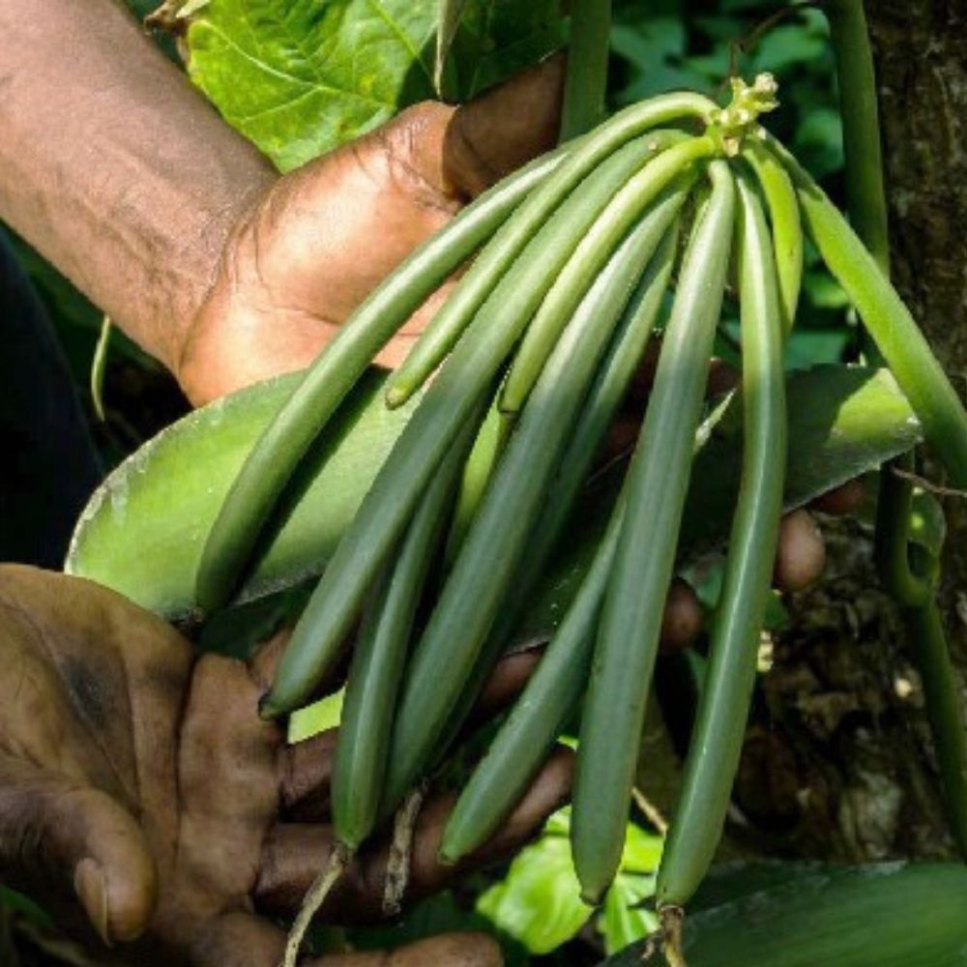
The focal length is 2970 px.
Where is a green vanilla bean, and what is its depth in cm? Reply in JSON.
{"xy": [647, 550], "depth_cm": 62.4}
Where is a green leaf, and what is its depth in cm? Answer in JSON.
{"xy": [362, 436], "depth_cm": 68.6}
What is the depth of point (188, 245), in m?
0.83
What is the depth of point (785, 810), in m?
0.95
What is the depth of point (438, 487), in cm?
64.2
